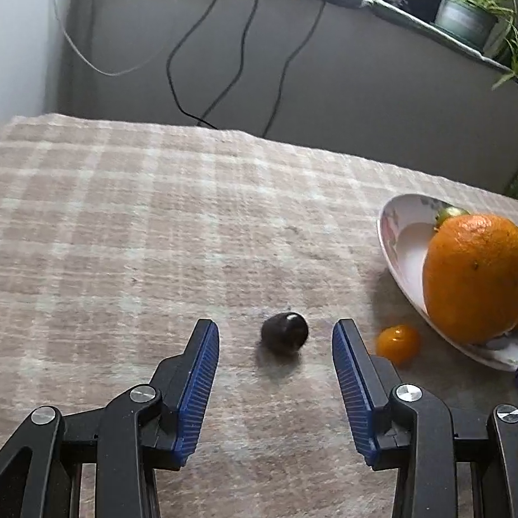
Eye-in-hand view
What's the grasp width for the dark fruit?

2.4 cm

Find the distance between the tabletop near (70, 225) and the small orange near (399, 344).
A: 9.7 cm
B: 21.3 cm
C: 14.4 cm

B: 21.3 cm

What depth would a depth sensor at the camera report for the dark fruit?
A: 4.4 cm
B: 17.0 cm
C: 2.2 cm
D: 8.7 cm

B: 17.0 cm

